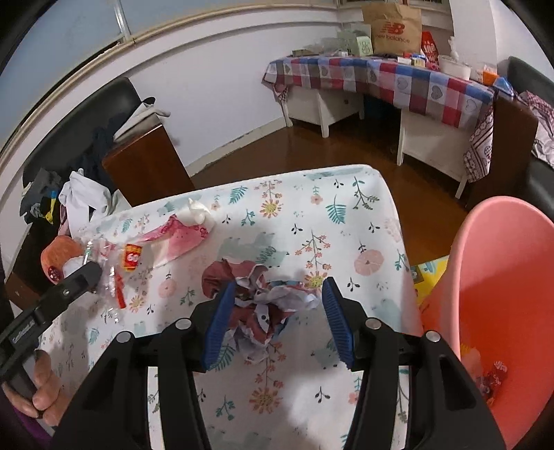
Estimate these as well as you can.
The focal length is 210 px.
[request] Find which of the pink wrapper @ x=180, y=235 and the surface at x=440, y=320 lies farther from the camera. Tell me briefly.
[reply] The pink wrapper @ x=180, y=235, by depth.
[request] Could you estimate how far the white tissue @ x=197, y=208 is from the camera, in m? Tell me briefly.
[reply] I'd say 0.195 meters.
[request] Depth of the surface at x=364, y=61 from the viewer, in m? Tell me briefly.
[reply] I'd say 0.668 meters.
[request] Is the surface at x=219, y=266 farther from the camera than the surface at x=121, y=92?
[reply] nope
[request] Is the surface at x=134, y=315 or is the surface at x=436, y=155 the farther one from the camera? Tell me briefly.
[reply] It would be the surface at x=436, y=155.
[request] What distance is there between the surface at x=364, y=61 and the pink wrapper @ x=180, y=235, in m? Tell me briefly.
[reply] Just about 1.005 meters.
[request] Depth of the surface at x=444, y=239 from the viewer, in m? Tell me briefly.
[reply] Approximately 0.631 meters.
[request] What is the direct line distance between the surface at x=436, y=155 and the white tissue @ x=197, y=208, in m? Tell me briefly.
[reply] It's about 1.007 meters.
